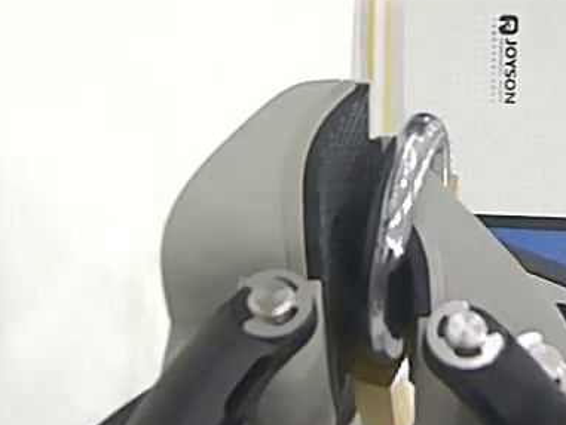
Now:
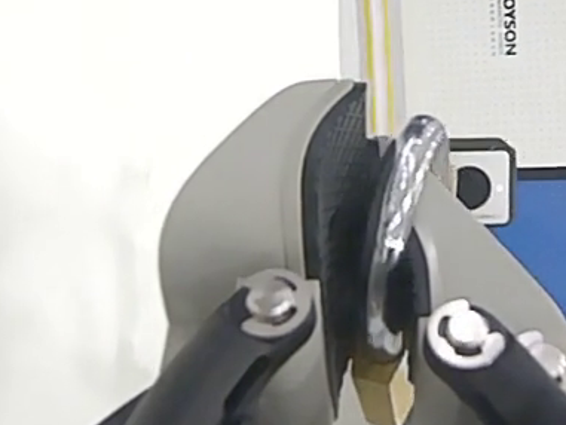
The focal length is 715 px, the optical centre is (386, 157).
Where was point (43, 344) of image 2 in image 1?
[57, 370]
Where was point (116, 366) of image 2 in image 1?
[122, 396]
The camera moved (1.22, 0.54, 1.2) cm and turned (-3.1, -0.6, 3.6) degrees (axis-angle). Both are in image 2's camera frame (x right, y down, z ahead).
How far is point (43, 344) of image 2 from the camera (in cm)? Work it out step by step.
Same point in image 1: (57, 370)
Lens distortion: too large to triangulate
Depth ≈ 30.0 cm
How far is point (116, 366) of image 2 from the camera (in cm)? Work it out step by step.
Same point in image 1: (122, 396)
Lens distortion: small
Without the rotation = (122, 396) rotated by (3.1, 0.6, -3.6) degrees = (149, 368)
Disparity in x = 149 − 116 = 33 px
Pixels from centre = 149 − 386 = -237 px
Depth = (focal length × move right − pixels from centre × move ahead) / disparity = (715 × 1.22 − (-237) × 1.2) / 33 = (872.3 − (-284.4)) / 33 = 1156.7 / 33 = 35.1 cm
